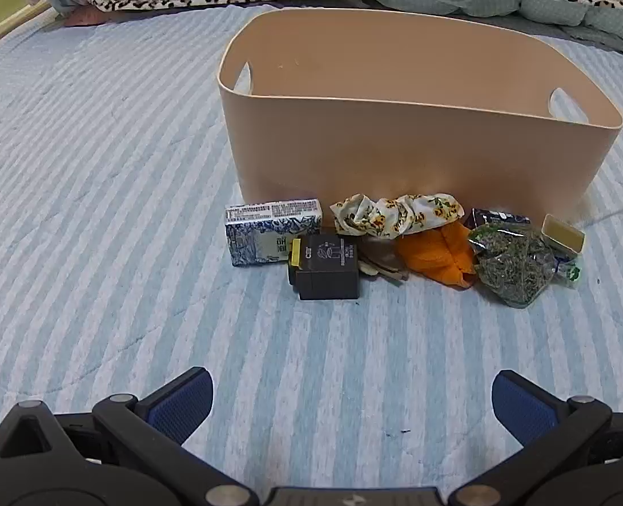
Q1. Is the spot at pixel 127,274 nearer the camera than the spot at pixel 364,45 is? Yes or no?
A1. Yes.

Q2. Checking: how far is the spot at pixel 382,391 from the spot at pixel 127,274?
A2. Approximately 7.8 inches.

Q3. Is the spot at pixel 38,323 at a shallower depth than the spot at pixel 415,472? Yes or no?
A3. No.

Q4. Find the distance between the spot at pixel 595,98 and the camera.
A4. I'd estimate 10.9 inches.

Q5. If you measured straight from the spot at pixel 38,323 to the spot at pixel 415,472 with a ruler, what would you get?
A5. Around 10.8 inches.

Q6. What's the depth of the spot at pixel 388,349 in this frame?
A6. About 9.9 inches from the camera.

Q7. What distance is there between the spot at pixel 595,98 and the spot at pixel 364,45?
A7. Looks like 9.0 inches.

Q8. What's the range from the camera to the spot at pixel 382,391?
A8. Roughly 9.1 inches from the viewpoint.

